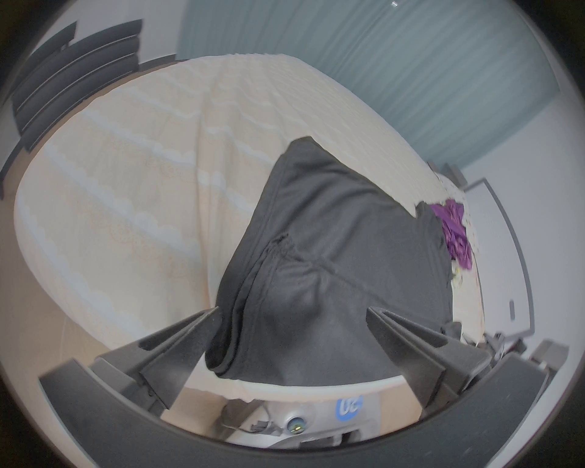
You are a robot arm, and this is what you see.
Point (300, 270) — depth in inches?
6.0 inches
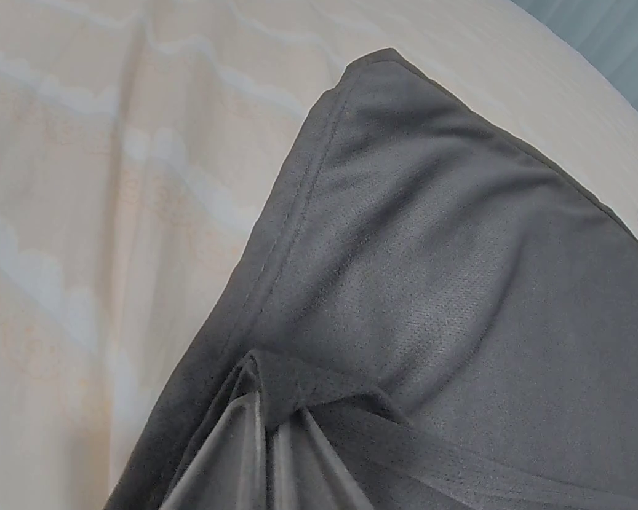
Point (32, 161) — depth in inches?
3.9 inches
